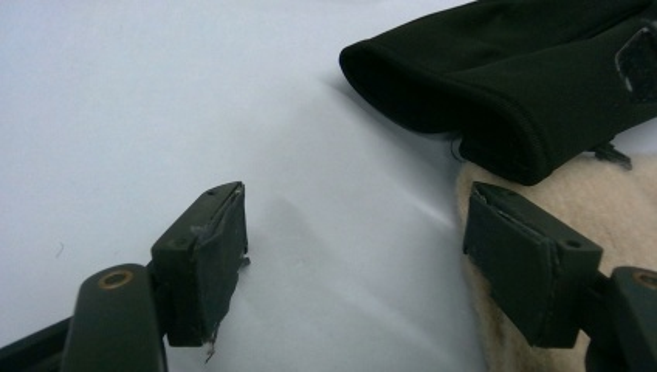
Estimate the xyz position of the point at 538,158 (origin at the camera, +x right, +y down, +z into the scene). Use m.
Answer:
(0.055, -0.007, 0.088)

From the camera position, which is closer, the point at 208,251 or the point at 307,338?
the point at 208,251

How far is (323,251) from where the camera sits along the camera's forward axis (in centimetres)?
11.0

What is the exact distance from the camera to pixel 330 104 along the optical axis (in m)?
0.14

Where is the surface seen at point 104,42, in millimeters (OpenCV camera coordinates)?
(-102, -65, 152)

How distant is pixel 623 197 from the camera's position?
9.9cm

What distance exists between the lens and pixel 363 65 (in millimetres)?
128

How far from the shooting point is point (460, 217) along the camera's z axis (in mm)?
114

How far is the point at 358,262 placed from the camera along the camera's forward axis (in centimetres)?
10.9

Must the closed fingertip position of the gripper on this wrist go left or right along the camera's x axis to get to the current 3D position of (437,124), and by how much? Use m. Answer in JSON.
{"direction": "right", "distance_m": 0.029}

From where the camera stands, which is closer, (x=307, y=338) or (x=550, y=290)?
(x=550, y=290)

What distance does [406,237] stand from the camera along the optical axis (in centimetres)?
11.3

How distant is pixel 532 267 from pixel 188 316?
71 mm

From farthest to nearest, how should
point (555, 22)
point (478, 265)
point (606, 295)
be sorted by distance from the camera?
point (555, 22) → point (478, 265) → point (606, 295)

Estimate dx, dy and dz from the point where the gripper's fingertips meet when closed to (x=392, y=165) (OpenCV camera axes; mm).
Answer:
(16, -14, 14)

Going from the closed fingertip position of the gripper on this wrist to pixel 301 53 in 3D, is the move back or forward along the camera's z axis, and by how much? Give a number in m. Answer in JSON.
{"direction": "forward", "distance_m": 0.043}

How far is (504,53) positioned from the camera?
0.415 ft

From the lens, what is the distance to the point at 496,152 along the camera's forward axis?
0.10 m

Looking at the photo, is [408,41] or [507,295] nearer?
[507,295]

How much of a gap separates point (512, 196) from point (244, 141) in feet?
0.30

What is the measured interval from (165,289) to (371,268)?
0.06 m

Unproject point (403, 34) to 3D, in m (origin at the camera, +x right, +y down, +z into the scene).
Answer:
(0.027, -0.055, 0.122)

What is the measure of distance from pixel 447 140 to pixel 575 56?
0.04 metres

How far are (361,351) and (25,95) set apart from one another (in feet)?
0.53

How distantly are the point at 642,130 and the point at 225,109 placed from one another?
0.553ft

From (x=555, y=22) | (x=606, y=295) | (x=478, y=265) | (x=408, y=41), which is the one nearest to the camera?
(x=606, y=295)

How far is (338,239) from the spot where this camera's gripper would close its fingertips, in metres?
0.01
